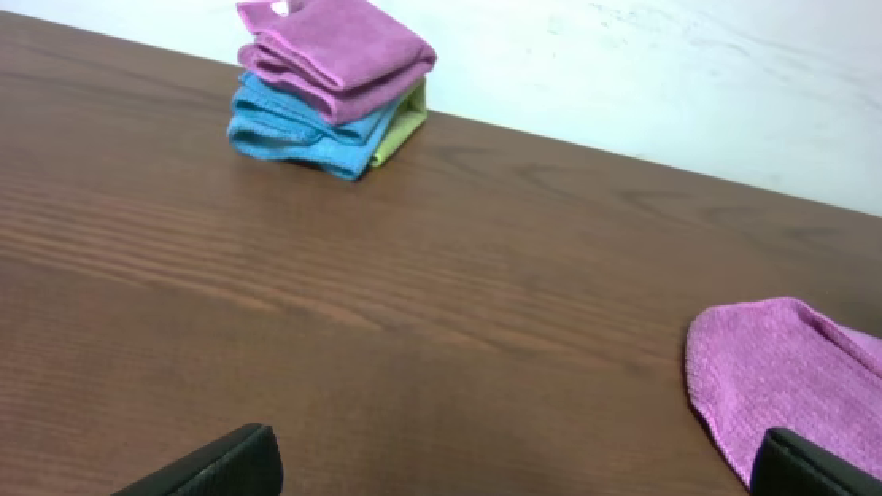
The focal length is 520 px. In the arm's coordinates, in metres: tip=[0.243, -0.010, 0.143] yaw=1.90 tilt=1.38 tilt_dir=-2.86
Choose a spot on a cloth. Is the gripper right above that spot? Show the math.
Cloth: at (785, 371)
Spot straight below the gripper: below the image
Error right in the image ≈ 0.242 m
Error up in the image ≈ 0.201 m
Image right, in the arm's axes = (cos(yaw), sin(yaw)) = (cos(1.90), sin(1.90)) = (-0.323, 0.946)
Image up, in the arm's axes = (-sin(yaw), cos(yaw)) = (-0.946, -0.323)
Move = error right * image right + error up * image up = 0.242 * (-0.323, 0.946) + 0.201 * (-0.946, -0.323) = (-0.268, 0.164) m
Goal = tip + move = (0.243, -0.010) + (-0.268, 0.164) = (-0.025, 0.154) m
Distance to move = sqrt((-0.268)^2 + 0.164^2) = 0.314 m
Lined up (within 0.02 m)? 0.314 >= 0.02, so no
